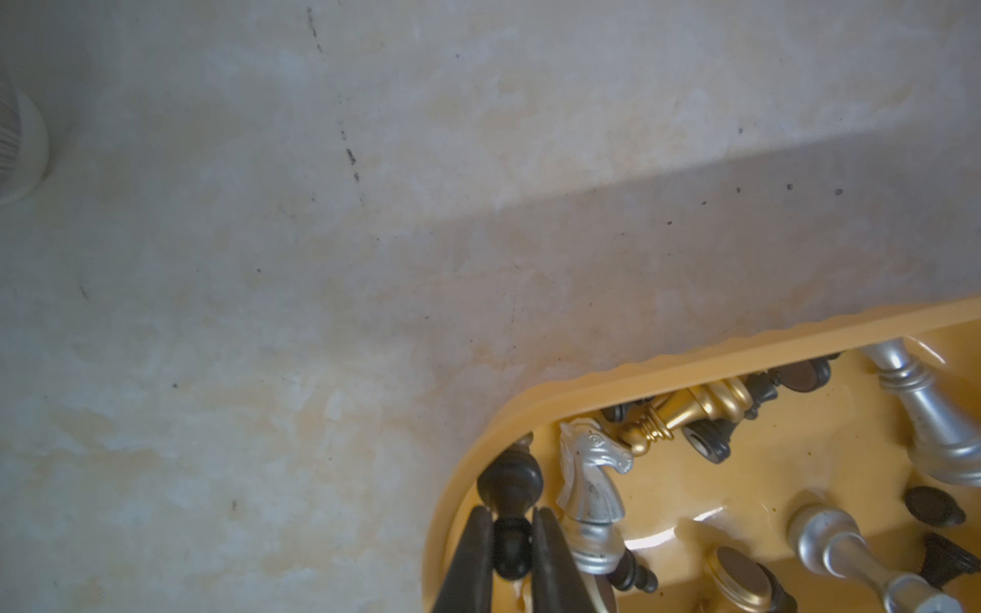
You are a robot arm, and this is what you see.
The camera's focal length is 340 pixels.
**Question:** what sideways move puts the gripper in line with the silver knight? Report lengths in centimeters.
**Answer:** 3.6 cm to the right

**Question:** Along the gripper's pointing direction, would the silver knight lie beyond a 7 cm advance? True or false?
**Answer:** False

**Question:** What is the two-direction offset between the gripper axis and the black pawn? Report lengths in centimeters.
**Answer:** 0.3 cm to the right, then 0.5 cm up

